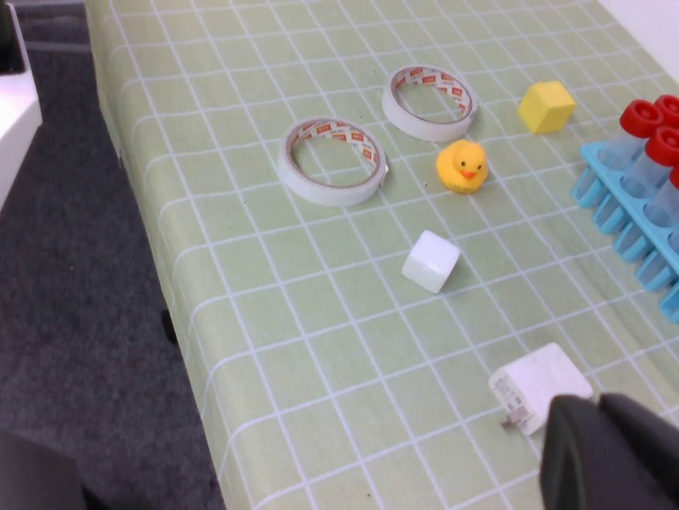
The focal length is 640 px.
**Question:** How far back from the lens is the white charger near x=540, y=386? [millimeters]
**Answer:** 452

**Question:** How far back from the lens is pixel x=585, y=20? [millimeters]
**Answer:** 785

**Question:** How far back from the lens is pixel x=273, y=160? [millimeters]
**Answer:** 567

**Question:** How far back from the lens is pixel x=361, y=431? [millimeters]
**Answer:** 433

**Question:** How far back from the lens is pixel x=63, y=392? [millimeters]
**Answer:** 1199

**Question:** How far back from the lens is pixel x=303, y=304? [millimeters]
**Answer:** 485

